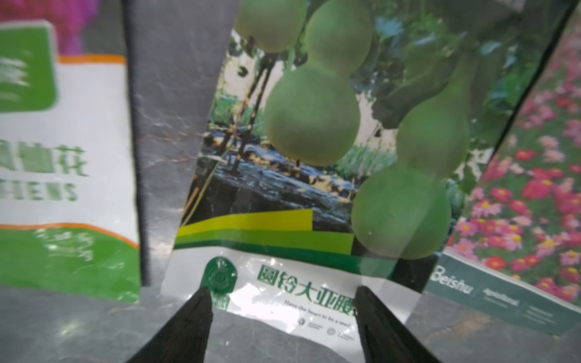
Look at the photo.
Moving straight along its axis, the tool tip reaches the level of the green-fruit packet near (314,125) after 2.3 cm.
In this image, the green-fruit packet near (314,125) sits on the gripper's right.
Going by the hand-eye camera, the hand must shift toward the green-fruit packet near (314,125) up.
